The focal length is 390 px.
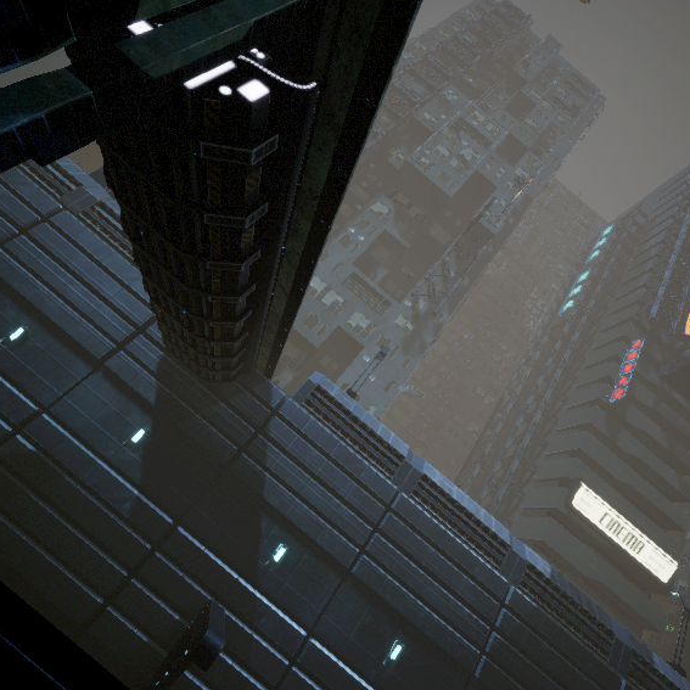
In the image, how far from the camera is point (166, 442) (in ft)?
46.4

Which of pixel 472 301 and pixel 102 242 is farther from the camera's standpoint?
pixel 472 301

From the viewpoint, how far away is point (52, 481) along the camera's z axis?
1257cm

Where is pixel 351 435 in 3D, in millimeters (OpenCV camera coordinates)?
(262, 3862, 16482)

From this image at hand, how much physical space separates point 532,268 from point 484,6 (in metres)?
43.6

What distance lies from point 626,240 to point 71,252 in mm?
68488

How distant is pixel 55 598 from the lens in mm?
11489

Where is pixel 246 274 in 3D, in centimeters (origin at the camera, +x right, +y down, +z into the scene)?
(-212, -151, 845)

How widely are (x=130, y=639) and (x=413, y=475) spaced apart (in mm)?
11264

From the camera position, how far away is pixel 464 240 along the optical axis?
1545 inches

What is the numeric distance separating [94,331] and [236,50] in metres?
13.4

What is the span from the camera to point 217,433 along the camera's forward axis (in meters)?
14.6

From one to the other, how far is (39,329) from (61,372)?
1912 millimetres

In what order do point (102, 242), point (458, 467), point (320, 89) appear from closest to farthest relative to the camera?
point (320, 89) < point (102, 242) < point (458, 467)

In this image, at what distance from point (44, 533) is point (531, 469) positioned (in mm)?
37599

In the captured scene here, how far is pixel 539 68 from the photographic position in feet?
189

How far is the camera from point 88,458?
13.1 metres

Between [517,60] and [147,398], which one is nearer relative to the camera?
[147,398]

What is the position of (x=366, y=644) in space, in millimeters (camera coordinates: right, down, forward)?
(785, 10717, 13508)

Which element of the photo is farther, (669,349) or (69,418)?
(669,349)

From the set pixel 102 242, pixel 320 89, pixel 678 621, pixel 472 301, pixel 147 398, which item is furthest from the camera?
pixel 472 301

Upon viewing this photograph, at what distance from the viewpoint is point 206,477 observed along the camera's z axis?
1408cm

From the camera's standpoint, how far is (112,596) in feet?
40.0
